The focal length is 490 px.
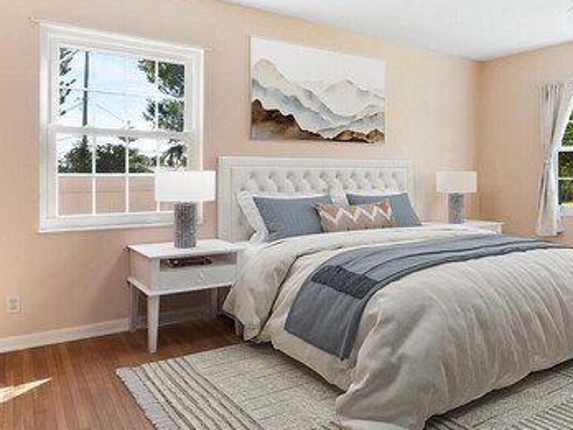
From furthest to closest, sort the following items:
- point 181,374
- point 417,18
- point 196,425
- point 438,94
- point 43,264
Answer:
point 438,94 → point 417,18 → point 43,264 → point 181,374 → point 196,425

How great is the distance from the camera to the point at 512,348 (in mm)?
2405

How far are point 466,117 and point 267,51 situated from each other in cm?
275

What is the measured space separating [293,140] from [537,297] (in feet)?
8.43

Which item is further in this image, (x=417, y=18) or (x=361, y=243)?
(x=417, y=18)

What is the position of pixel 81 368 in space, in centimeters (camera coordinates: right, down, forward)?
(-118, 88, 313)

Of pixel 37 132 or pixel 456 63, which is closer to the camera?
pixel 37 132

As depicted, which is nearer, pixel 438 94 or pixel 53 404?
pixel 53 404

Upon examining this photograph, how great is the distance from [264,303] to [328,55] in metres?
2.58

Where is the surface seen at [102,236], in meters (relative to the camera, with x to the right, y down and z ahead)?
(-1.29, 0.13, 3.70)

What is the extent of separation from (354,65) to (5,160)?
10.0ft

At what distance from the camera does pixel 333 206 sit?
3.98m

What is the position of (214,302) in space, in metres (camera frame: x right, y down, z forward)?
(-0.54, 0.67, 4.02)

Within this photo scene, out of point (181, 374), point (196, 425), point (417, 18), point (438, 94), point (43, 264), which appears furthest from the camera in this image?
point (438, 94)

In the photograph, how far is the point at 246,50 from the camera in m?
4.16

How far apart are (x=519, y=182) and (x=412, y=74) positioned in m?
1.73

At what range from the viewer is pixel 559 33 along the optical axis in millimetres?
4371

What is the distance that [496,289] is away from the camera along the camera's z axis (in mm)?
2467

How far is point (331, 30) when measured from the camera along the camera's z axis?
4.60 meters

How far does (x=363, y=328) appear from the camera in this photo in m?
2.36

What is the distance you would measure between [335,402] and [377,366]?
1.41 feet

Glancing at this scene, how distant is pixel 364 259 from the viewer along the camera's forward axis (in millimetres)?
2740

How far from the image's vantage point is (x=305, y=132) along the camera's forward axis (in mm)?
4523
